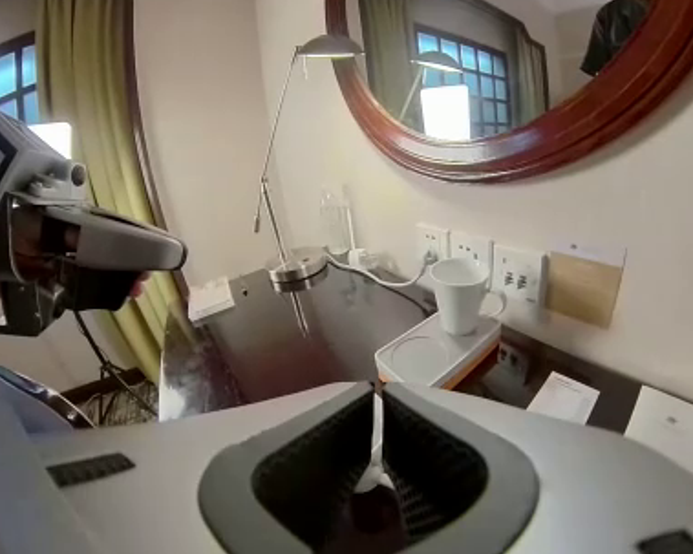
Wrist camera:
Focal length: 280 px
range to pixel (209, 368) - 19.1 inches.
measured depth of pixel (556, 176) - 11.0 inches.
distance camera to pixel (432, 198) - 19.6 inches.
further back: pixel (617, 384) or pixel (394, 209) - Pixel (394, 209).
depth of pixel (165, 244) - 7.3 inches.
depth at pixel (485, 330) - 14.8 inches.
